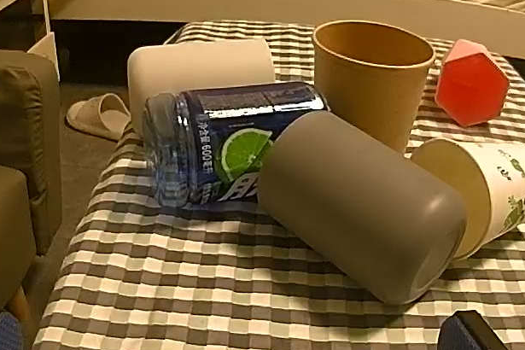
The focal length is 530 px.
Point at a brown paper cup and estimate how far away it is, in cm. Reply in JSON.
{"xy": [358, 92], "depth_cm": 32.5}
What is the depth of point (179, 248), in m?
0.30
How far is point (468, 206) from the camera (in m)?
0.27
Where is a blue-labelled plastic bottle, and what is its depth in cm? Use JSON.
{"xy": [207, 142], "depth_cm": 29.1}
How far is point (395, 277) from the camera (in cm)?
24.0
